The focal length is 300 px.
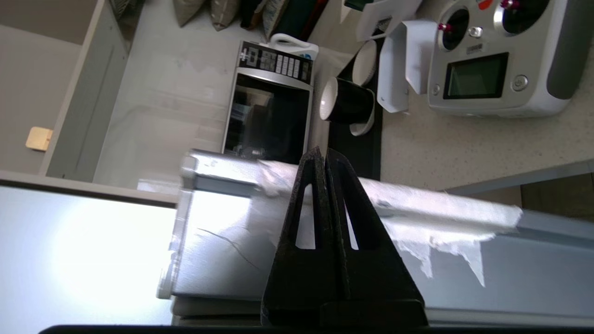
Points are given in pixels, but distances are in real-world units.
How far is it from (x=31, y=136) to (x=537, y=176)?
139.4 cm

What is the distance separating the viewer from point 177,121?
124.1 centimetres

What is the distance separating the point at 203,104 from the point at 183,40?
0.301 metres

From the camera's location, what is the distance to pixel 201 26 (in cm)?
133.9

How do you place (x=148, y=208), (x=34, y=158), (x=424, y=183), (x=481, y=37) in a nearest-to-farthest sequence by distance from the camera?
(x=481, y=37), (x=424, y=183), (x=148, y=208), (x=34, y=158)

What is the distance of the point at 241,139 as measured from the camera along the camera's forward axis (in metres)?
0.879

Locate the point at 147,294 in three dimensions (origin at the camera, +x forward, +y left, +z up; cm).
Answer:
(60.1, 30.6, -25.9)

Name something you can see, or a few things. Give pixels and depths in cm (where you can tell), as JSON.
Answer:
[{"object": "black cup", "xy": [348, 99], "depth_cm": 55.8}, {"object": "microwave", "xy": [269, 112]}, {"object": "grey handheld controller", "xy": [492, 61], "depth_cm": 30.4}]

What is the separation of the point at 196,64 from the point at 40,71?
556mm

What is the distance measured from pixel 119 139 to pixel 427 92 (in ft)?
3.769

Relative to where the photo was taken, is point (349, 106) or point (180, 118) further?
point (180, 118)

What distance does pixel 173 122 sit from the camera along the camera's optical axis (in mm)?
1236

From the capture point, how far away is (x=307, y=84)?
38.23 inches

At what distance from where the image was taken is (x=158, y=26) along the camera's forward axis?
1282 millimetres

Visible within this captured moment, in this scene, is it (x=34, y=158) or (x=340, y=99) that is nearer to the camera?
(x=340, y=99)

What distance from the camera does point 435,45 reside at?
37.0cm

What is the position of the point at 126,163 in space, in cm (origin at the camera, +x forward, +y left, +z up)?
(115.1, 66.6, 1.0)

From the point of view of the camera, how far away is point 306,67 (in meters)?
0.980
